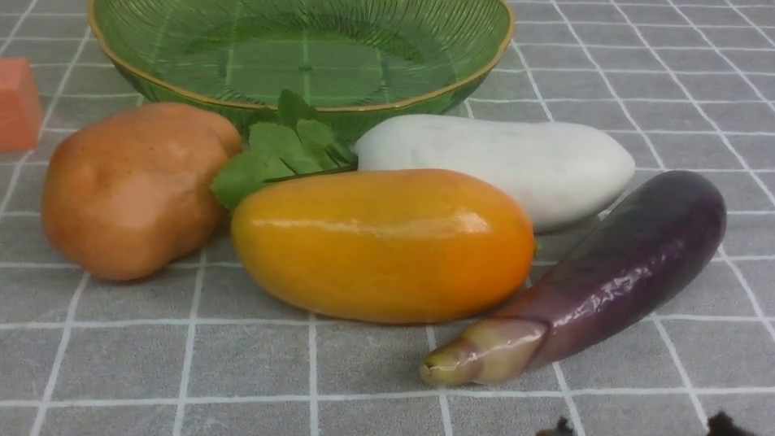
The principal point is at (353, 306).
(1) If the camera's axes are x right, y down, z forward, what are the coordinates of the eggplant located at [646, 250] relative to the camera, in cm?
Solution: [11.6, -2.2, 29.1]
